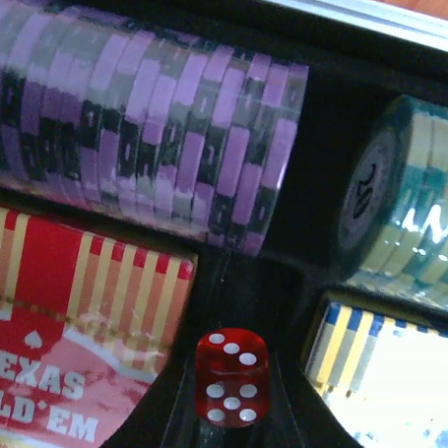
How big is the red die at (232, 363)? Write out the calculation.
Real span ≈ 2.0 cm
Edges: (232, 328), (232, 426)
Apparent span = 426 - 328 = 98 px
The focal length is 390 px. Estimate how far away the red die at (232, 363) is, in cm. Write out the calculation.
Depth = focal length × real span / apparent span = 390 × 2.0 / 98 = 8.0 cm
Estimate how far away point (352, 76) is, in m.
0.076
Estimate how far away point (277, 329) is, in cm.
10.1
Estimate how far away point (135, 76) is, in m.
0.063
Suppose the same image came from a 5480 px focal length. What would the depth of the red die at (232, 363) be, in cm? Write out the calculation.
Depth = focal length × real span / apparent span = 5480 × 2.0 / 98 = 111.8 cm
